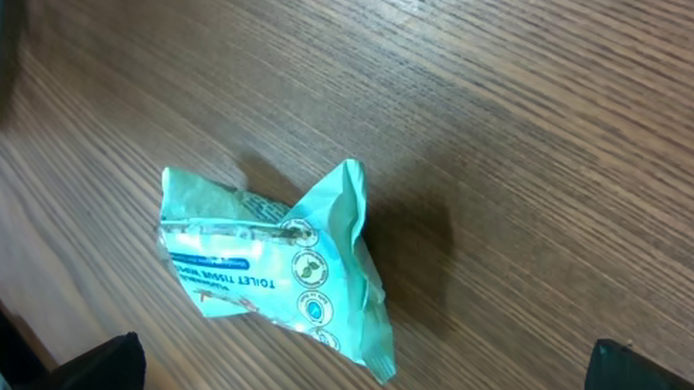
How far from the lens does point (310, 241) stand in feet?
0.53

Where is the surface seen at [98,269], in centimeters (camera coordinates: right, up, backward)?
(-17.0, -5.1, -32.2)

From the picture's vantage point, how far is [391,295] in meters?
0.20

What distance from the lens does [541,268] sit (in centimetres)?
16.4

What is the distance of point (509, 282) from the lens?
170 mm

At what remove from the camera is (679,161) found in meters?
0.14

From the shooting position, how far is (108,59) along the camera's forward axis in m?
0.28

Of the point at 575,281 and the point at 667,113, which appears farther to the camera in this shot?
the point at 575,281

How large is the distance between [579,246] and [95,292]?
1.024ft

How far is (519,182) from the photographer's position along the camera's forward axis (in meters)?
0.16

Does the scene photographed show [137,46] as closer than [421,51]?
No

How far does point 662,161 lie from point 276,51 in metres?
0.16

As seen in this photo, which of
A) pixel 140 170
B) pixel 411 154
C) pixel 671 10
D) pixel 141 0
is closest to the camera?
pixel 671 10

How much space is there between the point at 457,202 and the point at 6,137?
14.45 inches

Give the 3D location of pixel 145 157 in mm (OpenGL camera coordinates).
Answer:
(-118, 22, -276)

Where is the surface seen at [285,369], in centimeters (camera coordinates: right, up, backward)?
(-3.1, -8.9, -23.9)

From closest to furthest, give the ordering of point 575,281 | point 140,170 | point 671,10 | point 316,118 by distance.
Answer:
1. point 671,10
2. point 575,281
3. point 316,118
4. point 140,170

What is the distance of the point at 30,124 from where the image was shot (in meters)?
0.34

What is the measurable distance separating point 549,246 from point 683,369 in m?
0.06

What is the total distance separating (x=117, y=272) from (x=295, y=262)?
197 mm

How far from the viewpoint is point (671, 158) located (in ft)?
0.45

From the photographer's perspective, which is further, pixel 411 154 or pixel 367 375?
pixel 367 375

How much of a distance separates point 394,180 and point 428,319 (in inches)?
2.34
